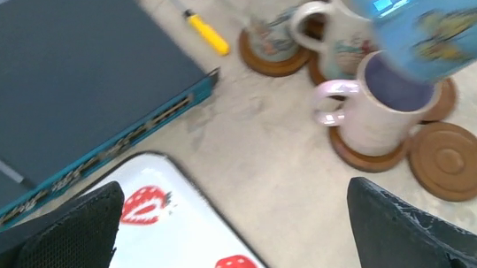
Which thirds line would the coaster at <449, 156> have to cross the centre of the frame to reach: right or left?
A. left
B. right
A. left
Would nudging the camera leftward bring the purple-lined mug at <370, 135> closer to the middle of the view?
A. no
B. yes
A. no
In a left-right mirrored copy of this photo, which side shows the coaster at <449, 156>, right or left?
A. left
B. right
A. left
